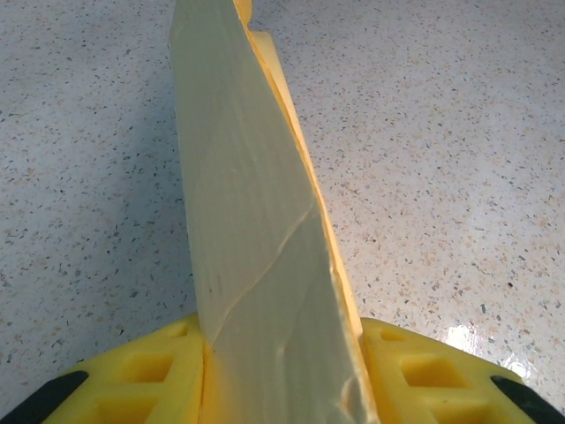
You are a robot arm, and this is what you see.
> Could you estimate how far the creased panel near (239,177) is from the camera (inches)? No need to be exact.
Maybe 3 in.
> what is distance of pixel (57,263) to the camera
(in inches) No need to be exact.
It's roughly 8 in from the lens.
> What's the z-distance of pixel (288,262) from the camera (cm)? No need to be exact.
Depth: 7 cm.
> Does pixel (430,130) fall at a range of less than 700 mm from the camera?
yes
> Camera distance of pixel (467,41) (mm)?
Depth: 344 mm.
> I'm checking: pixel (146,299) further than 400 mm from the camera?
no
